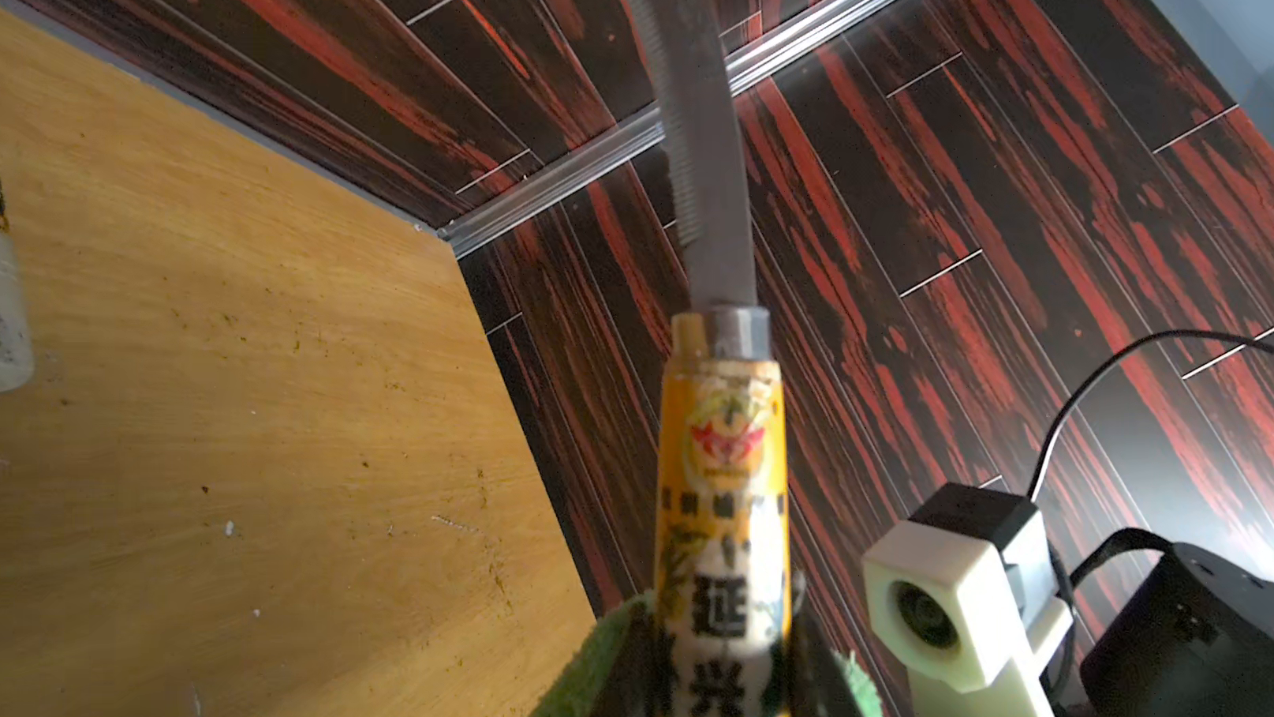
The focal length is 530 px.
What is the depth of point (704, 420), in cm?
6.8
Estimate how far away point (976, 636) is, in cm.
13.1
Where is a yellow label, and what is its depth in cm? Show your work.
Location: (723, 500)
Opposite edges: (655, 581), (789, 581)
Apparent size = 789 - 655 = 134 px
Actual size ≈ 1.8 cm
Depth = focal length * actual size / apparent size = 530 * 1.8 / 134 = 7.1 cm
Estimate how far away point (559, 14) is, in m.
0.52
